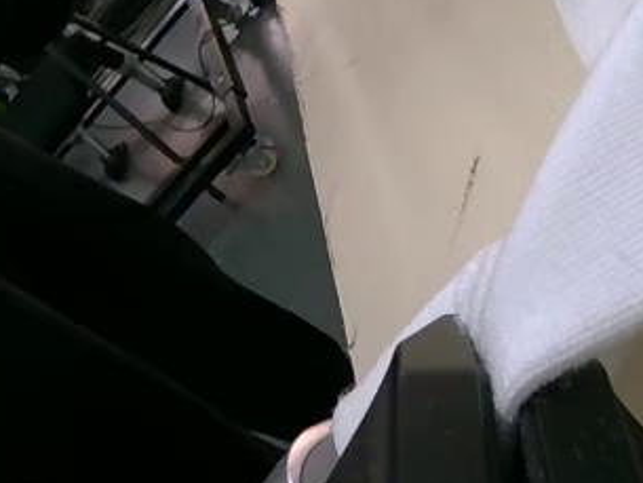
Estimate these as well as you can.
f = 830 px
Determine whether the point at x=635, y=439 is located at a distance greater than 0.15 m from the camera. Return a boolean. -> False
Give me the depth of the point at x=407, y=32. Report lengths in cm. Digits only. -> 24
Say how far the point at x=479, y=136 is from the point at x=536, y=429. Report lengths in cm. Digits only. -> 13
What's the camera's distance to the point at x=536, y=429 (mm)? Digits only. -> 67
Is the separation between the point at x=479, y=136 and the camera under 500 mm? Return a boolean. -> True
